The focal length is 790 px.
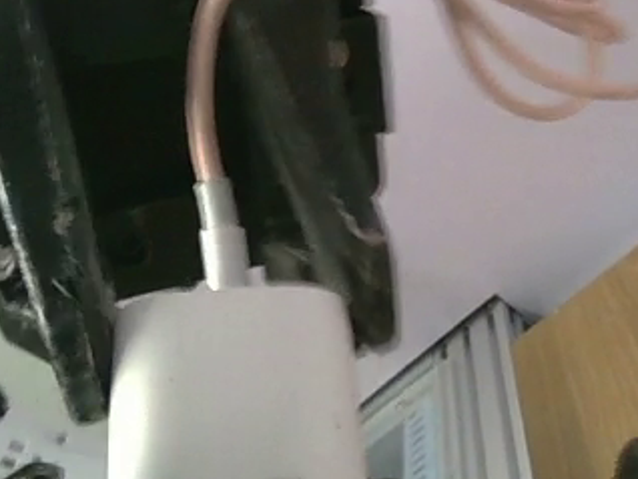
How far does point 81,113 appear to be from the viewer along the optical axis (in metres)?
0.15

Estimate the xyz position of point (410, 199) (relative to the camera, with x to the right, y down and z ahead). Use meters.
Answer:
(0.078, -0.034, 0.665)

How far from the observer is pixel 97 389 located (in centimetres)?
9.2

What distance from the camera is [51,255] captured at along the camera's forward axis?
9.3 centimetres

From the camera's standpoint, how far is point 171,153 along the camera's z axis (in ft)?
0.52

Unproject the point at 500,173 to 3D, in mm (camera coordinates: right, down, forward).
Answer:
(149, -54, 639)

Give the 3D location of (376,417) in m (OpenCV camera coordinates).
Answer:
(0.057, 0.176, 0.774)

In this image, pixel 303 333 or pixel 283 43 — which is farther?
pixel 283 43

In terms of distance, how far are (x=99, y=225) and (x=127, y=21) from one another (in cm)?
4.1

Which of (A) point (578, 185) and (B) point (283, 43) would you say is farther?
(A) point (578, 185)

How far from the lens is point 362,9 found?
169 millimetres

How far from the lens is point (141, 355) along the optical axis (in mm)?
92

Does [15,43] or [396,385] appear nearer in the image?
[15,43]

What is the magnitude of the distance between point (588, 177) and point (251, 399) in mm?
592

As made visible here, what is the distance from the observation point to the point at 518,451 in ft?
1.87

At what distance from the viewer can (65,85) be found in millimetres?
145

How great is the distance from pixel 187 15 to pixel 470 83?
0.48 meters

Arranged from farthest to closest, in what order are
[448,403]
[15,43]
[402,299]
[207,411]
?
[402,299]
[448,403]
[15,43]
[207,411]

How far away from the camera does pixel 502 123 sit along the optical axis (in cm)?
61.4

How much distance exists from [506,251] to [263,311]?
24.23 inches

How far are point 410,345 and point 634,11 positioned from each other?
367 mm

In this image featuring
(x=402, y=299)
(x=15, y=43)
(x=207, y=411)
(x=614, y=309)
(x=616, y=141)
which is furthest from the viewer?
(x=402, y=299)
